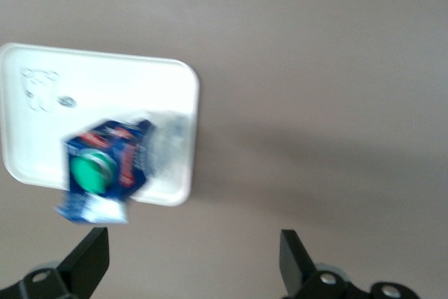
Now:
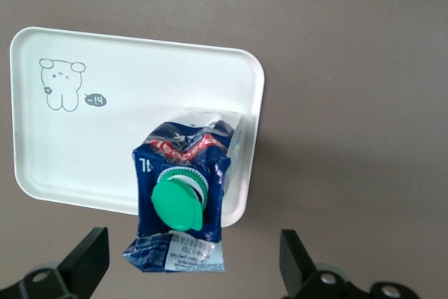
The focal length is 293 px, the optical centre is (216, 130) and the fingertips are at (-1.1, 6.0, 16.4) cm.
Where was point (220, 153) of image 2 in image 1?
[126, 142]
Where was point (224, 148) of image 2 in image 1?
[134, 139]
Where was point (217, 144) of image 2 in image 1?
[129, 136]
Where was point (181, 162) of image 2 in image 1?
[101, 149]
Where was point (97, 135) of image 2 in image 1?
[69, 131]
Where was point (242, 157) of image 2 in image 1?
[185, 147]
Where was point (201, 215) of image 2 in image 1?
[105, 184]
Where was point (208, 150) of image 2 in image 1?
[118, 140]
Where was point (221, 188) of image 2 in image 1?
[130, 167]
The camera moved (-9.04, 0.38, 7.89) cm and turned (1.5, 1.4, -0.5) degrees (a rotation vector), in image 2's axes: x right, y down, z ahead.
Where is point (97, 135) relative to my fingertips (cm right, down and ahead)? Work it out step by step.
Same point in image 1: (69, 131)
Lens distortion: small
Corrected for the turn = (69, 131) rotated by (-1.5, -1.4, 0.5) degrees = (60, 137)
Disparity in x = 60 − 97 = -37 px
Pixels from centre = 60 − 216 = -156 px
Depth = (focal length × move right − pixels from centre × move ahead) / disparity = (293 × (-9.04) − (-156) × 7.89) / (-37) = (-2648.72 − (-1230.84)) / (-37) = -1417.88 / (-37) = 38.3 cm
Right of the camera = (x − centre x) × depth / focal length = (97 − 216) × 38.3 / 293 = -15.6 cm
Down from the camera = (y − centre y) × depth / focal length = (135 − 130) × 38.3 / 293 = 0.7 cm
From the fingertips = (right, down, depth) − fingertips = (-15.6, 0.7, 38.3) − (-1.1, 6.0, 16.4) = (-14.5, -5.3, 21.9) cm
Would closing now pinch that exact spot? no
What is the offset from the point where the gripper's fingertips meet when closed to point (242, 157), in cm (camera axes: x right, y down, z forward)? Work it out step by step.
Same point in image 1: (185, 147)
Lens distortion: small
Corrected for the turn = (185, 147) rotated by (-1.5, -1.4, 0.5) degrees = (177, 154)
Disparity in x = 177 − 242 = -65 px
Pixels from centre = 177 − 216 = -39 px
Depth = (focal length × move right − pixels from centre × move ahead) / disparity = (293 × (-9.04) − (-39) × 7.89) / (-65) = (-2648.72 − (-307.71)) / (-65) = -2341.01 / (-65) = 36.0 cm
Right of the camera = (x − centre x) × depth / focal length = (242 − 216) × 36.0 / 293 = 3.2 cm
Down from the camera = (y − centre y) × depth / focal length = (157 − 130) × 36.0 / 293 = 3.3 cm
From the fingertips = (right, down, depth) − fingertips = (3.2, 3.3, 36.0) − (-1.1, 6.0, 16.4) = (4.3, -2.7, 19.6) cm
Would closing now pinch that exact spot? no
